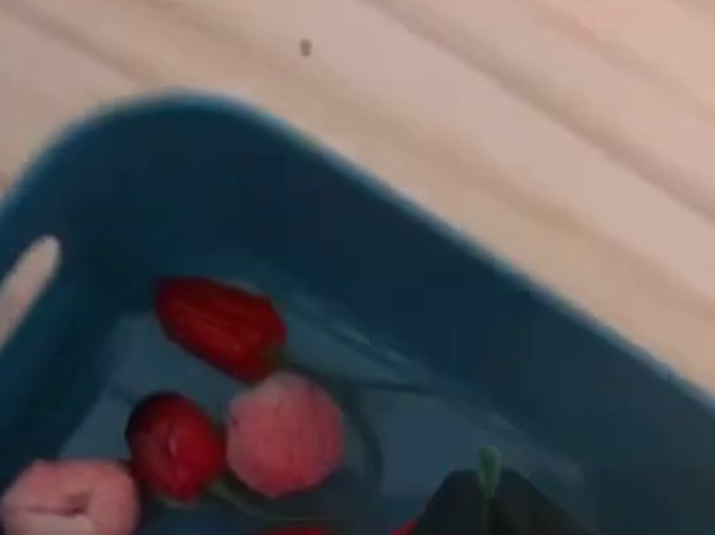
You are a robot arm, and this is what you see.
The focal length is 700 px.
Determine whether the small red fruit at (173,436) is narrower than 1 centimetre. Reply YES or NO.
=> NO
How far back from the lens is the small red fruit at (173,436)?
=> It's about 0.15 metres away.
